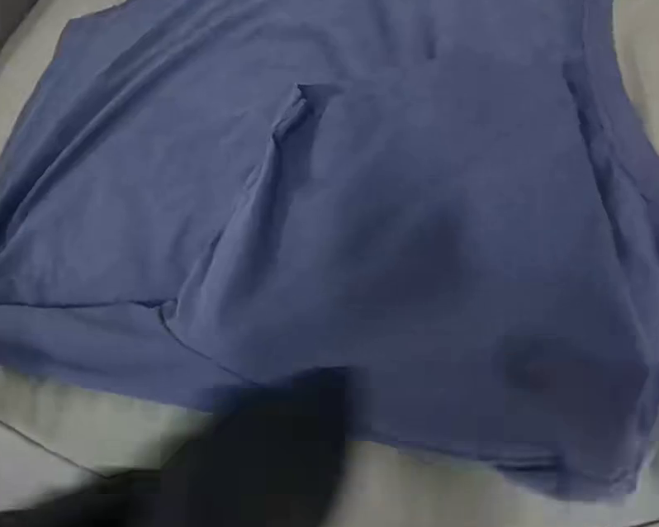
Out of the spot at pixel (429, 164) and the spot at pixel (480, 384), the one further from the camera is the spot at pixel (429, 164).
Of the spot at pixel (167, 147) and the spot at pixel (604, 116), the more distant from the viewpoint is the spot at pixel (167, 147).
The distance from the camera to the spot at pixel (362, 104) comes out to 253 millimeters.
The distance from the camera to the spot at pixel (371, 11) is 297 millimeters.
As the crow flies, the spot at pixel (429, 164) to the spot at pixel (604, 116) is 90 millimeters.
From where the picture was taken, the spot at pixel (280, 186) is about 248 millimeters away.
